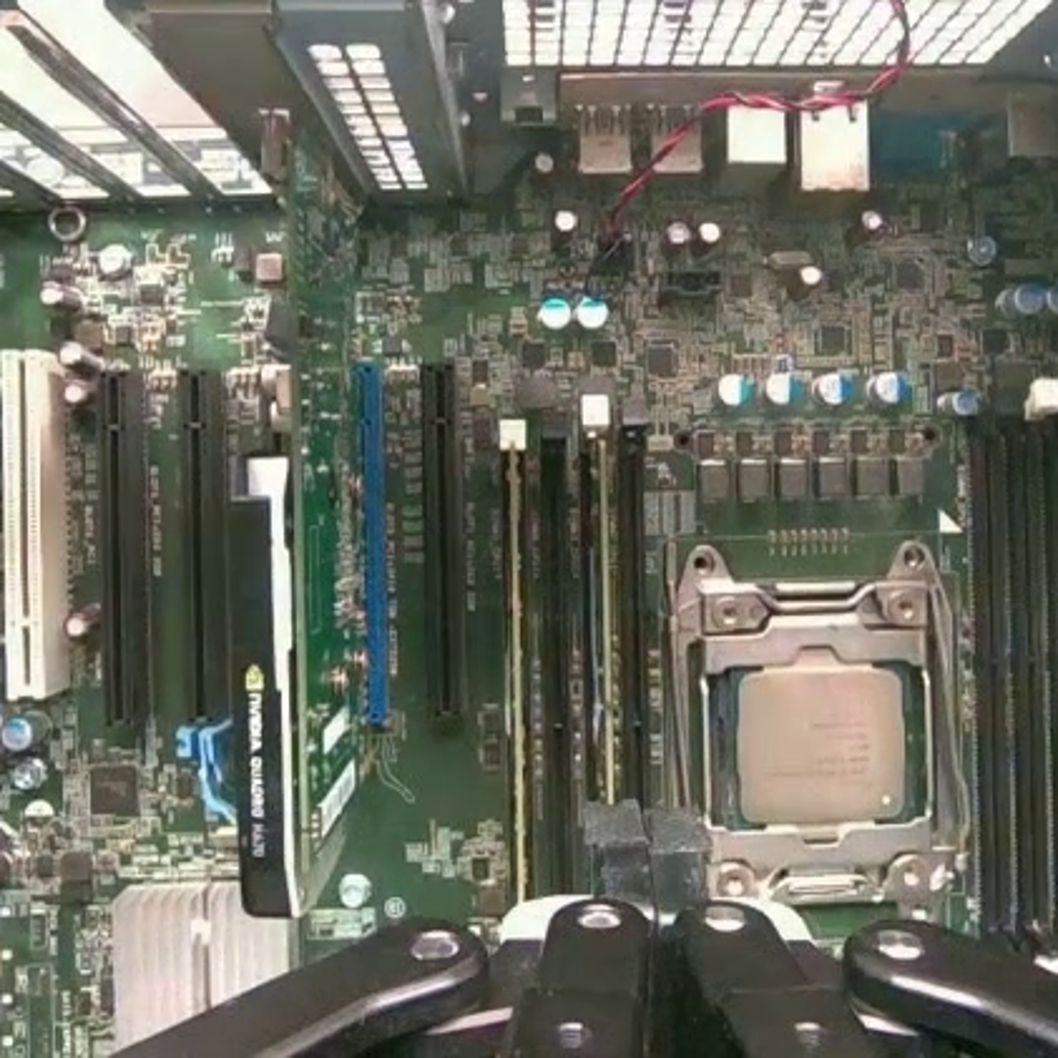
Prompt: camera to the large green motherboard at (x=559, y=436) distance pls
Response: Maybe 9.6 in.

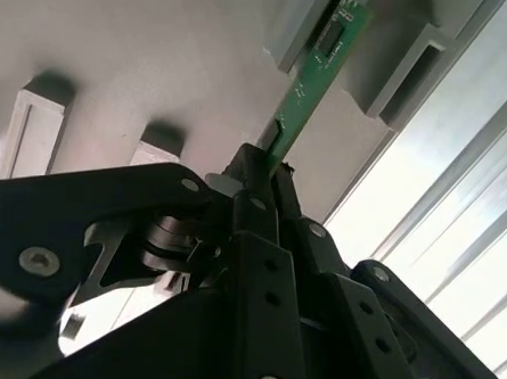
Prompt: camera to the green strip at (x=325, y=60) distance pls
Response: Maybe 5.8 in.

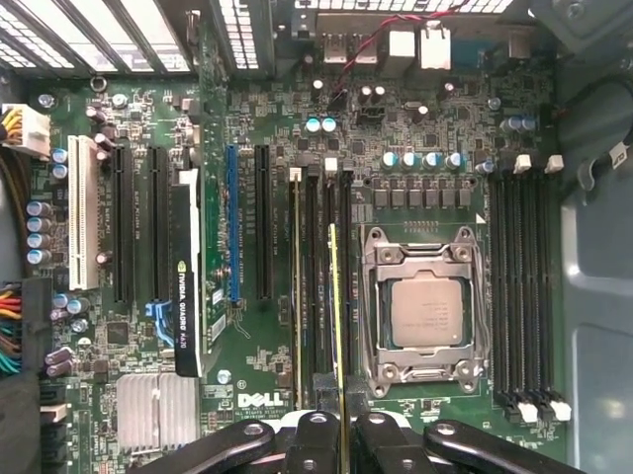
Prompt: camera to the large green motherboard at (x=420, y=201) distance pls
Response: Maybe 9.4 in.

